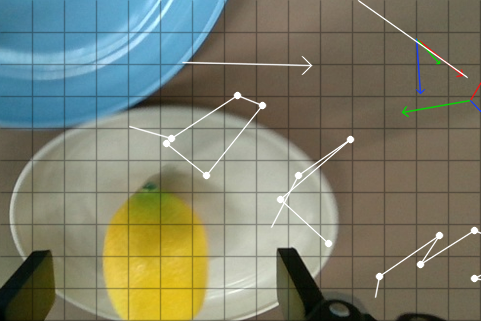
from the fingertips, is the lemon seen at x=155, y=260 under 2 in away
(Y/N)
Y
